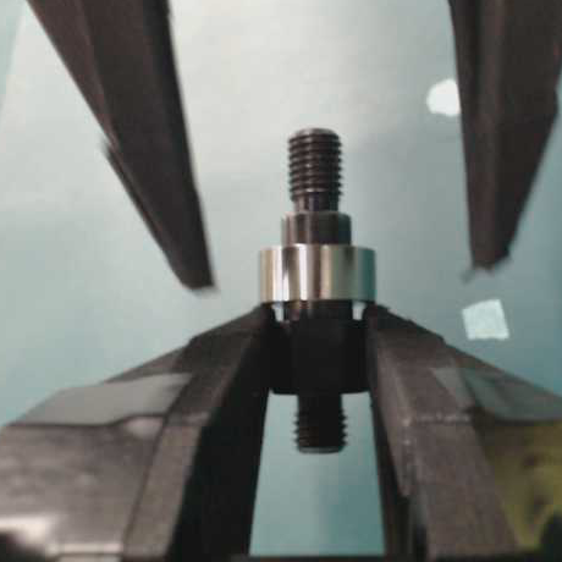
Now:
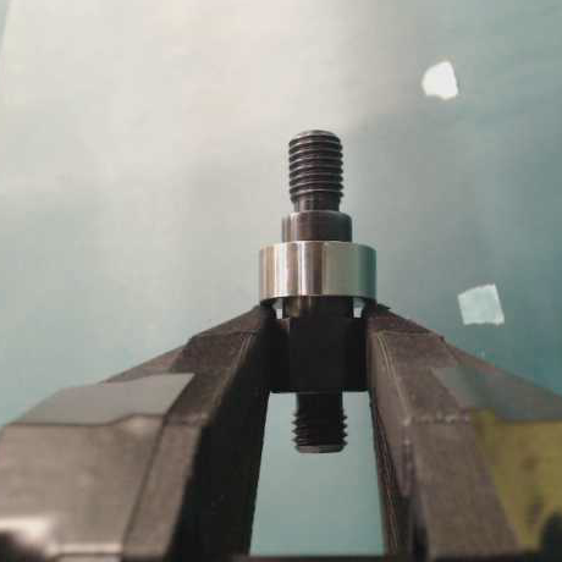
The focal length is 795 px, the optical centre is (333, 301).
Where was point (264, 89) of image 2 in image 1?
[270, 107]
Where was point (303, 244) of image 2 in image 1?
moved
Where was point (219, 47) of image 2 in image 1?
[226, 66]
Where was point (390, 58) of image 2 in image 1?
[394, 76]
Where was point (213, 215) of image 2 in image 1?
[219, 230]
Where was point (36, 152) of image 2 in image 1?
[44, 168]
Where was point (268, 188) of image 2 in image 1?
[274, 203]
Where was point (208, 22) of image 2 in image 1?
[215, 42]
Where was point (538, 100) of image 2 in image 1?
hidden
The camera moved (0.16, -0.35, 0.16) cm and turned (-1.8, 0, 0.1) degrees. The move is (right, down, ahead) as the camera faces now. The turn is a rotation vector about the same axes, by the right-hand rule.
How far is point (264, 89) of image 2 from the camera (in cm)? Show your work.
In image 1: (270, 107)
Lens distortion: small
Without the rotation = (270, 107) rotated by (1.8, 0, -0.1) degrees = (269, 80)
Disparity in y = 80 − 89 = -9 px, too small to triangulate
Depth ≈ 27.3 cm
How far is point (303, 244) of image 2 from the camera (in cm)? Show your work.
In image 1: it moved, so can't triangulate
Depth ≈ 15.7 cm
